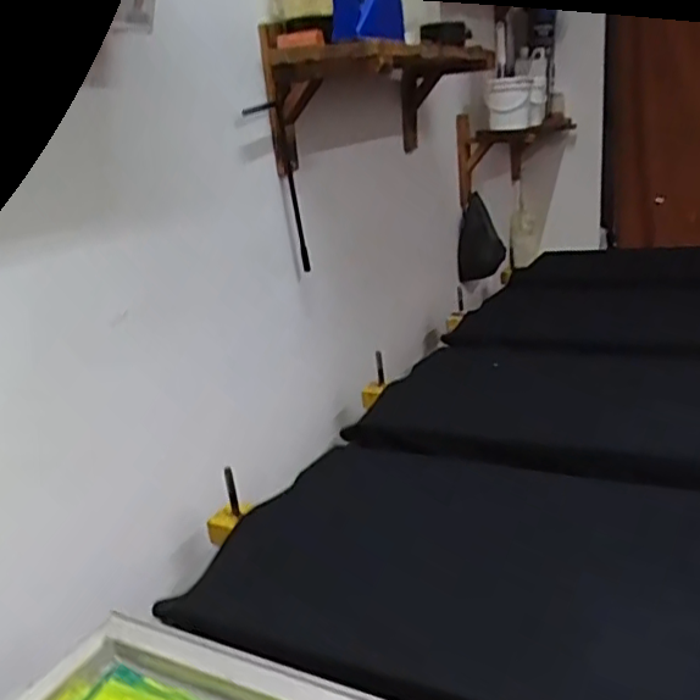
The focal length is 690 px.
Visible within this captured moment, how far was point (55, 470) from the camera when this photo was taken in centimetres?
109.9

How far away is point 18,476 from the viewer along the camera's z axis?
3.548 feet

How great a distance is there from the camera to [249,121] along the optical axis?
1.12m

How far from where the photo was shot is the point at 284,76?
3.763 feet

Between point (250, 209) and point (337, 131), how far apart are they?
0.21 metres

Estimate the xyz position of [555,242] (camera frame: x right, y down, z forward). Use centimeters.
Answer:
(71.4, -37.5, 240.4)

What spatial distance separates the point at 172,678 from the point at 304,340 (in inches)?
29.67

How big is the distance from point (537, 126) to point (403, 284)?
24.26 inches

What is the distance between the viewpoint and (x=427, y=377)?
1.48 meters

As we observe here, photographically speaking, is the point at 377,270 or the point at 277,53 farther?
the point at 377,270

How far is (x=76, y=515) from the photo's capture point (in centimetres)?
111.4

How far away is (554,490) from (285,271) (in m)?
0.60

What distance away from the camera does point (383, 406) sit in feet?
4.87

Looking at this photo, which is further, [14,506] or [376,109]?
[376,109]

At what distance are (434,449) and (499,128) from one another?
1073 millimetres

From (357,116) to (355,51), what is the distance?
18.9 cm

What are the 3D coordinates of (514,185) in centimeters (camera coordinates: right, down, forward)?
(53.1, -53.1, 224.0)

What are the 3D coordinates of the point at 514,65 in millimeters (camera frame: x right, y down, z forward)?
(473, -821, 1994)

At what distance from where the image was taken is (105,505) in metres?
1.13

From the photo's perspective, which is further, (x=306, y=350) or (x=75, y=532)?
(x=306, y=350)

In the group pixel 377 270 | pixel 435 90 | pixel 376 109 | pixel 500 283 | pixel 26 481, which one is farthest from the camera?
pixel 500 283

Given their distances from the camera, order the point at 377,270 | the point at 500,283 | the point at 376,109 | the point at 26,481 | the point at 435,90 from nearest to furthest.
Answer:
the point at 26,481 < the point at 376,109 < the point at 377,270 < the point at 435,90 < the point at 500,283

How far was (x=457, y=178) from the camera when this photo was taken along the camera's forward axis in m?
1.85
